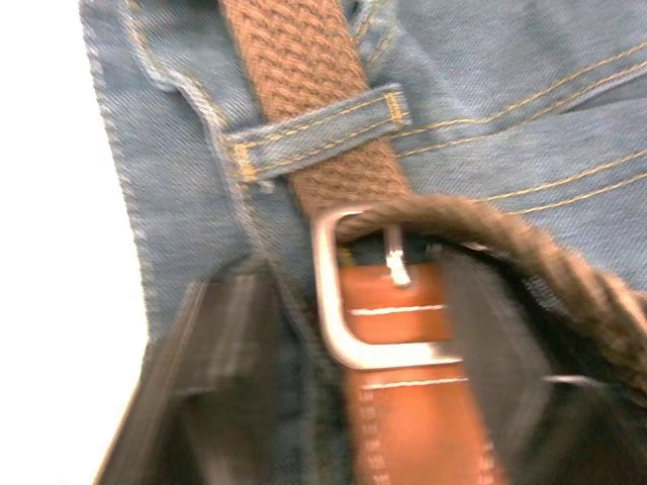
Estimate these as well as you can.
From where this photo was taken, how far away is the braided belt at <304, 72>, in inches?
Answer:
4.3
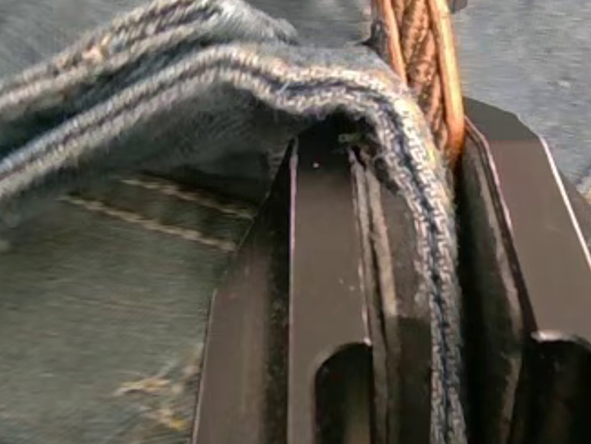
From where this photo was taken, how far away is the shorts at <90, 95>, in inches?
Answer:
3.3
